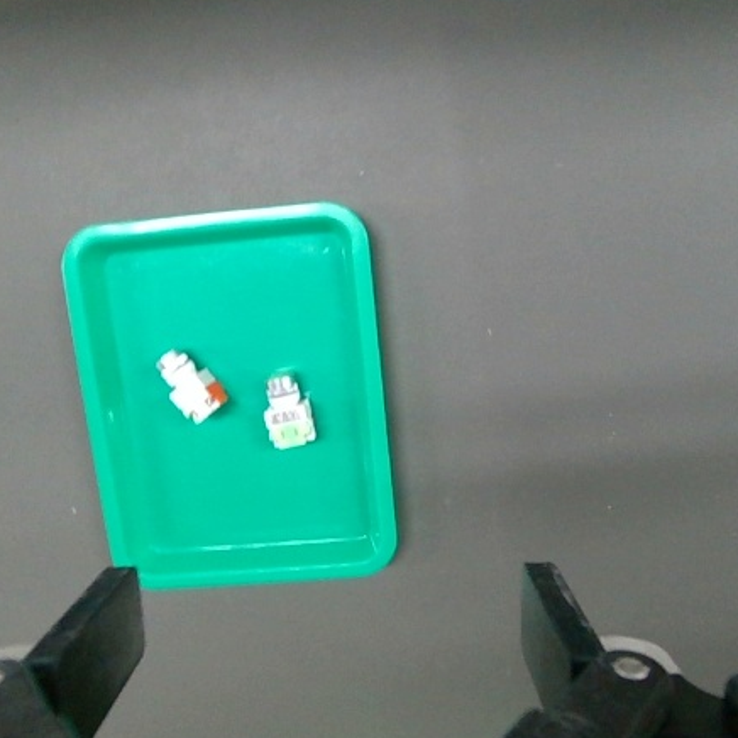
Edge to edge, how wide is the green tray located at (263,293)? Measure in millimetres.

263

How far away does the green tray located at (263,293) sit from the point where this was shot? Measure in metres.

0.582

